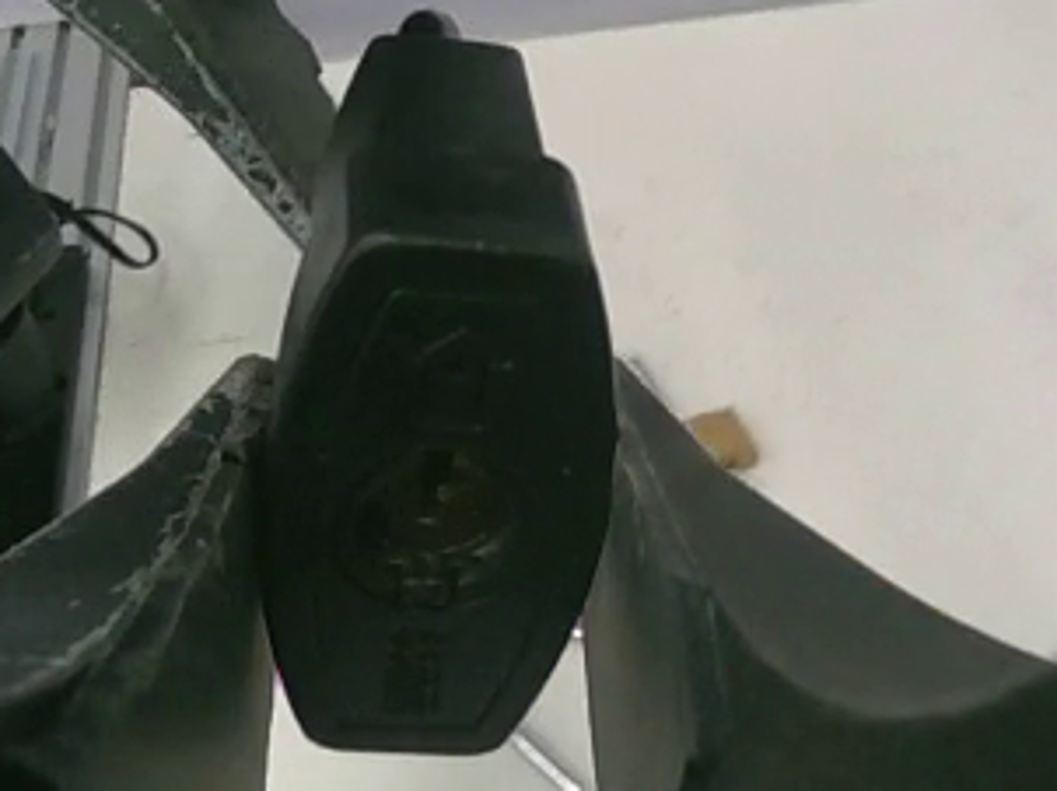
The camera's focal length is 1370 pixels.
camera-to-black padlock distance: 111 millimetres
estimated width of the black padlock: 27 millimetres
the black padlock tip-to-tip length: 69 millimetres
